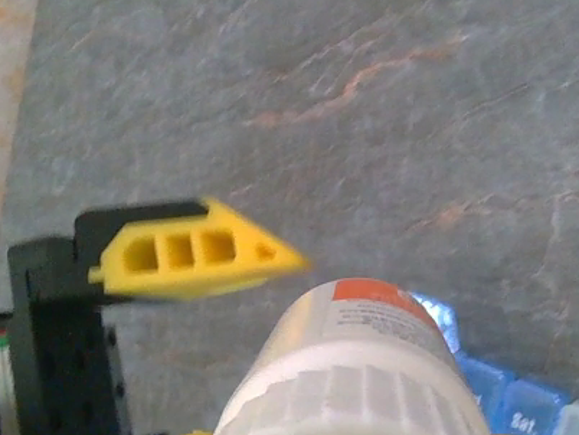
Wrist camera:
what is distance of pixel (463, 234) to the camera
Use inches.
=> 12.4 inches
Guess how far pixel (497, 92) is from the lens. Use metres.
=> 0.310 metres
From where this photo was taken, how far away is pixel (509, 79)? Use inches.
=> 12.1 inches
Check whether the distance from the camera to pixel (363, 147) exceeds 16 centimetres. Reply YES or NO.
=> YES
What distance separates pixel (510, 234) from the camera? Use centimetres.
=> 29.6 centimetres
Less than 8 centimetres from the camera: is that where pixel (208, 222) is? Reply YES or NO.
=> NO
